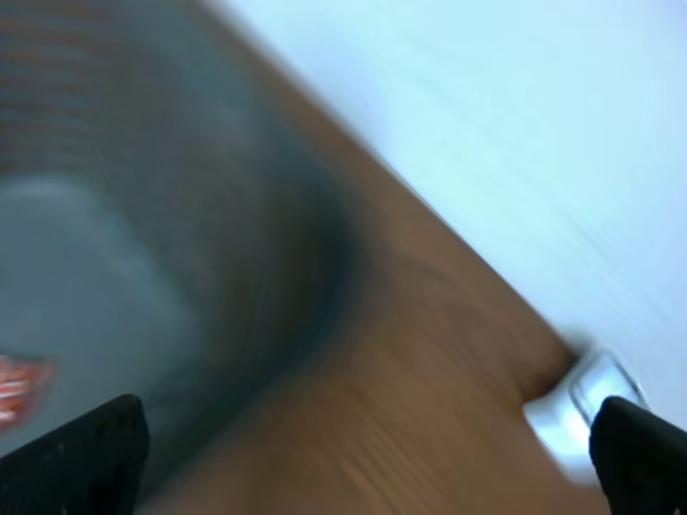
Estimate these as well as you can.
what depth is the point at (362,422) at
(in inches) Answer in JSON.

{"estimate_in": 19.5}

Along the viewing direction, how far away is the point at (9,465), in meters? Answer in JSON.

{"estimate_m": 0.068}

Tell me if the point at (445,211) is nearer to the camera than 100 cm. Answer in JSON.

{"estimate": true}

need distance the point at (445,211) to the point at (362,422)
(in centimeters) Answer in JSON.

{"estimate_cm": 30.1}

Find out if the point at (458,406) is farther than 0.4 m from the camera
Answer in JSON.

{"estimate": true}

